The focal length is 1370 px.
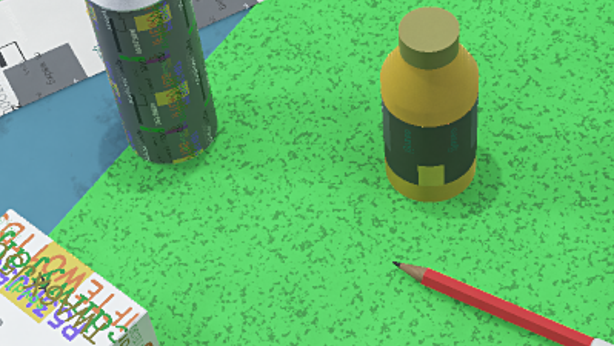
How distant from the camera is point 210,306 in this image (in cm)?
72.0

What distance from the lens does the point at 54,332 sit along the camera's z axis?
63.0 cm

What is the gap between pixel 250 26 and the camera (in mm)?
838

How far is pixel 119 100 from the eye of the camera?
2.440 feet

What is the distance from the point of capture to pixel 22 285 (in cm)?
64.7

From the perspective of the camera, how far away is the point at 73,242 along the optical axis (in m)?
0.752
